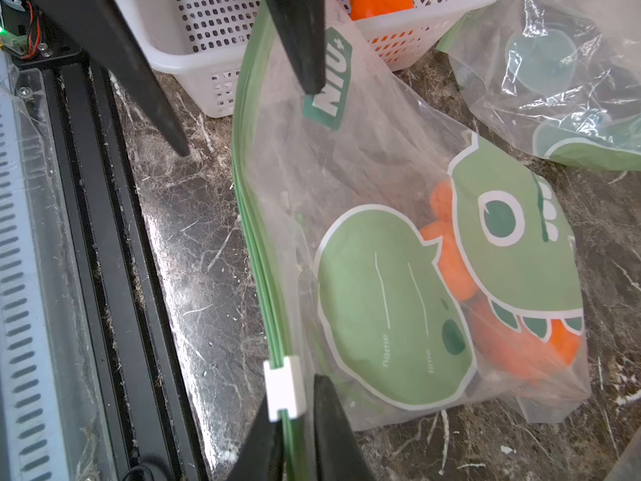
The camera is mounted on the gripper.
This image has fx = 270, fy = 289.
[INFO] the point at (5, 293) depth value: 21.4 cm
[INFO] the point at (470, 232) depth value: 22.2 cm
[INFO] the point at (272, 426) depth value: 7.1 cm
[INFO] the point at (463, 250) depth value: 21.5 cm
[INFO] the point at (230, 322) depth value: 24.5 cm
[INFO] the point at (218, 404) depth value: 22.7 cm
[INFO] the point at (566, 182) camera range: 36.3 cm
